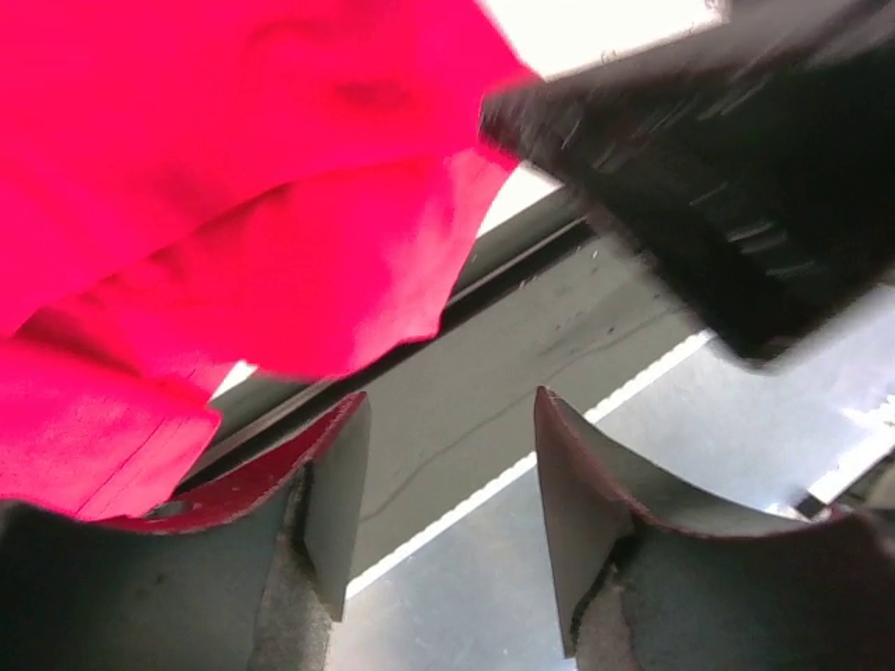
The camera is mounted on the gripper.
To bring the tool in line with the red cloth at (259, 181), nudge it left.
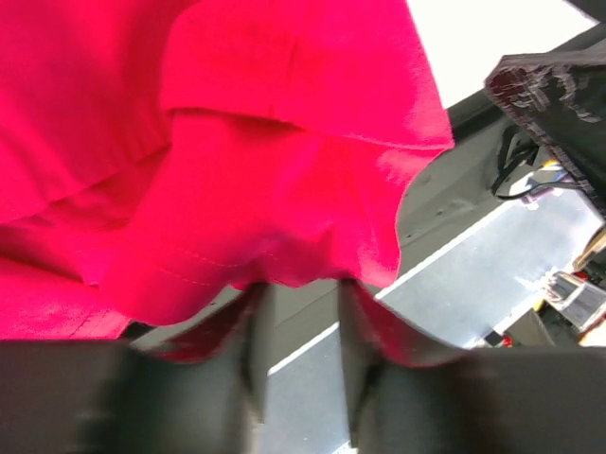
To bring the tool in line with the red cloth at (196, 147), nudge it left.
